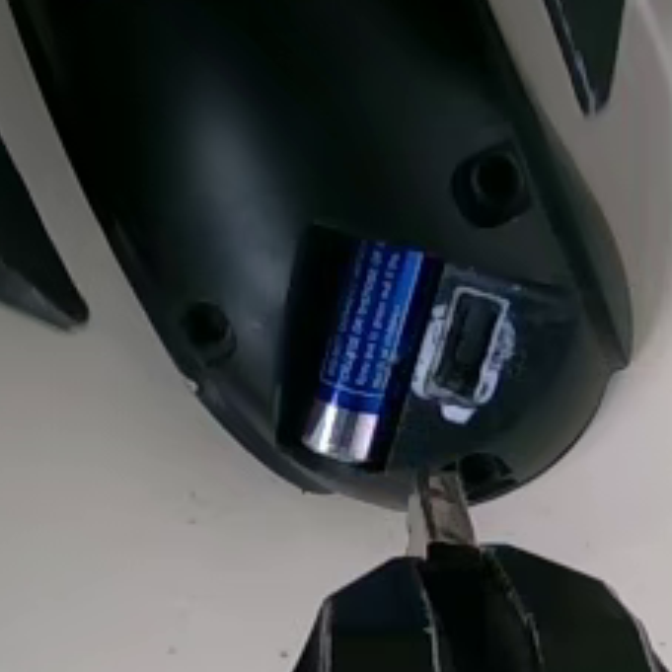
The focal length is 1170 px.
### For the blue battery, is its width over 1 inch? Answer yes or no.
no

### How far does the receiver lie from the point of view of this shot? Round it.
Estimated at 5 inches.

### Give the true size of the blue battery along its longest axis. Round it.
1 inch.

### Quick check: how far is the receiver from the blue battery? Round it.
Close to 1 inch.

